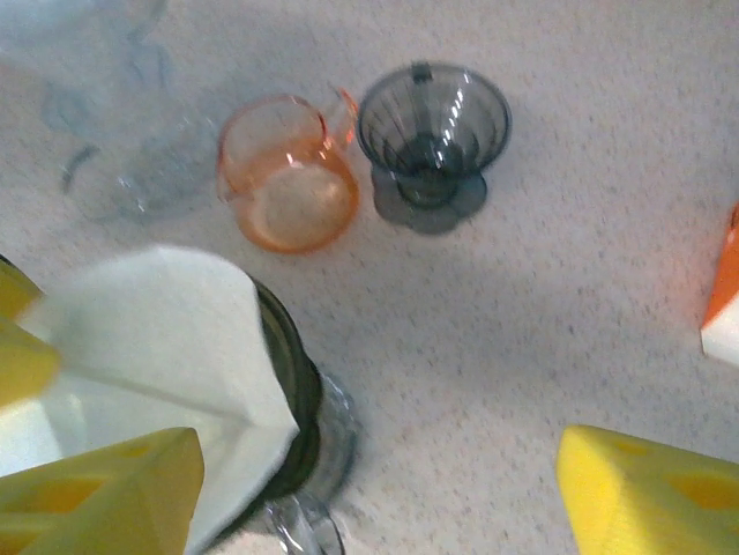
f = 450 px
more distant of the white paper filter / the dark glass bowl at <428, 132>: The dark glass bowl.
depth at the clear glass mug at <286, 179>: 40 cm.
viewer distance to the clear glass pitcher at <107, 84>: 46 cm.
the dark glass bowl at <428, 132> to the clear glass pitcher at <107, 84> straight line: 35 cm.
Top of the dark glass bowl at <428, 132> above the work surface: 8 cm.
